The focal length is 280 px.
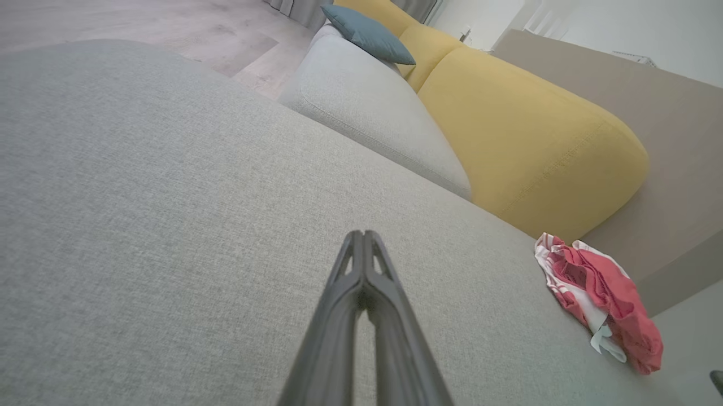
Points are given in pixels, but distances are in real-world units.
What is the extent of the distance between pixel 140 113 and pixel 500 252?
462mm

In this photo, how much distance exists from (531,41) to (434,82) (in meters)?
0.537

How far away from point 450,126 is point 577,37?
1.111 metres

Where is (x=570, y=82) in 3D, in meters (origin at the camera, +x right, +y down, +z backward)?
(0.838, -0.537, -1.072)

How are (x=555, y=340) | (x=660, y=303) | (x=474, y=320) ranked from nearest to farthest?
(x=474, y=320) → (x=555, y=340) → (x=660, y=303)

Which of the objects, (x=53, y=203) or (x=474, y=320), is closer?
(x=53, y=203)

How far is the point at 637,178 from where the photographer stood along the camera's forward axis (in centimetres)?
67.1

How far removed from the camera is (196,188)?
0.211 m

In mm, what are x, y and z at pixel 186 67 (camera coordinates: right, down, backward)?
(-230, -195, -354)

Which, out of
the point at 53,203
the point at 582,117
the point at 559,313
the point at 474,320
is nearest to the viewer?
the point at 53,203

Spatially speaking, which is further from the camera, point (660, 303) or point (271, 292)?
point (660, 303)

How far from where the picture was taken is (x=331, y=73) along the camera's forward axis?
2.473 ft

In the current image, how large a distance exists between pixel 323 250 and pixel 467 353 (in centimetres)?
15.6

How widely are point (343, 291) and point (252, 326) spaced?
120 mm

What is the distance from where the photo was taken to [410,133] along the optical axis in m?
0.727

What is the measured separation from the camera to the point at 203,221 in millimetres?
194

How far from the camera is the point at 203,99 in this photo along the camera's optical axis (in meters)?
0.308

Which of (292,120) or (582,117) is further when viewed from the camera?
(582,117)

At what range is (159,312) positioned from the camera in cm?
14.7

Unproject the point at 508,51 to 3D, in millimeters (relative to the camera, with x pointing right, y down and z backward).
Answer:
(840, -945, -1545)

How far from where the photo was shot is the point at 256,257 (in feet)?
0.647

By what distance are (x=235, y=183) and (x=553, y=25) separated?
6.958ft

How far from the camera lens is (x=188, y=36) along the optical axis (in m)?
1.320
